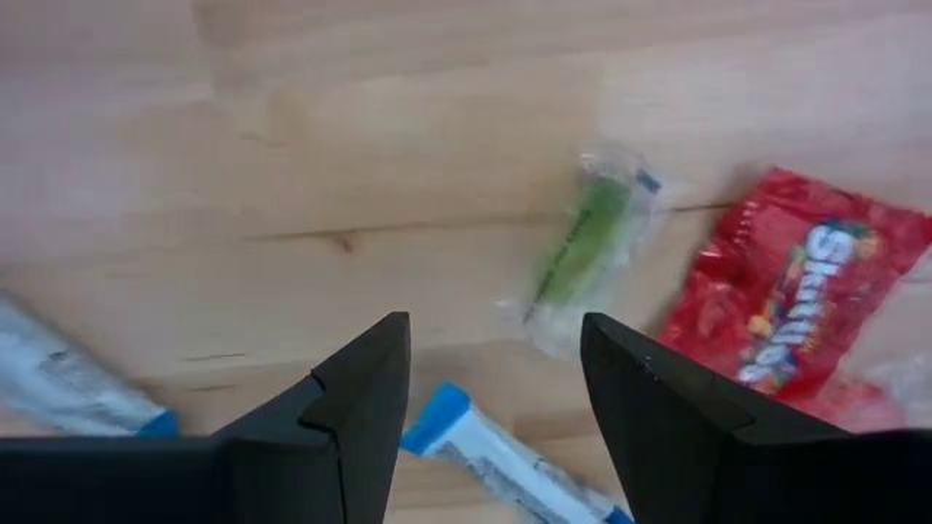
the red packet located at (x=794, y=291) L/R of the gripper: right
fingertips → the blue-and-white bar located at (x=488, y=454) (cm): 6.9
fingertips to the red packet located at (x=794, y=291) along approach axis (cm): 3.9
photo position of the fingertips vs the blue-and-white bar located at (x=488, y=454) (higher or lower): higher
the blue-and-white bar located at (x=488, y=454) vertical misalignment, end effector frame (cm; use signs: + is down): 6.2
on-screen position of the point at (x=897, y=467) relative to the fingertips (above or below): below
